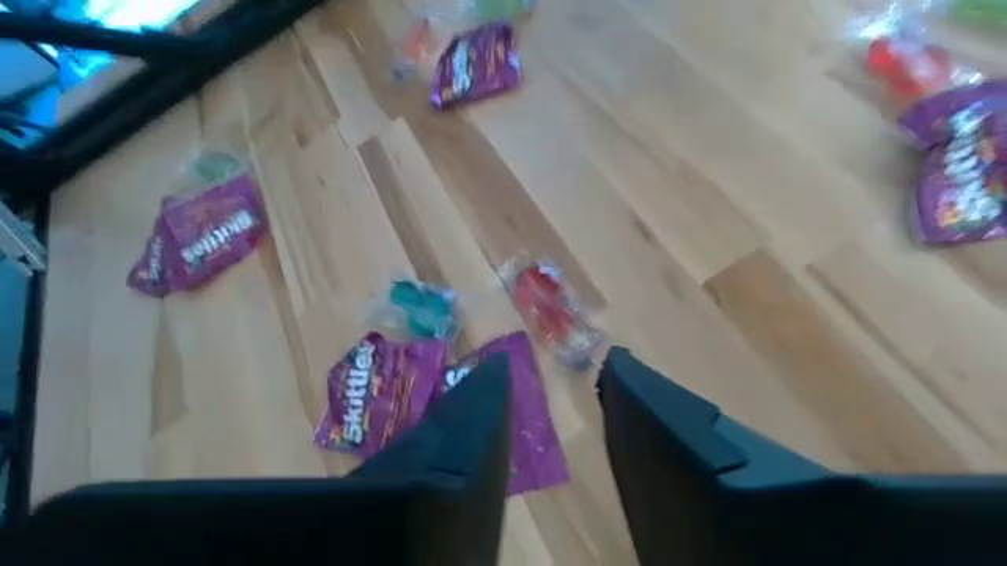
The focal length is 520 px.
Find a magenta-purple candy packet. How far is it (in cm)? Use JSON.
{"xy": [477, 73], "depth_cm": 38.4}
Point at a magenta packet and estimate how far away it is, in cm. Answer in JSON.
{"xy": [383, 378], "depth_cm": 29.5}
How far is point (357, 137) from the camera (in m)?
0.41
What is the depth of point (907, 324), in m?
0.23
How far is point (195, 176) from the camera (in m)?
0.46
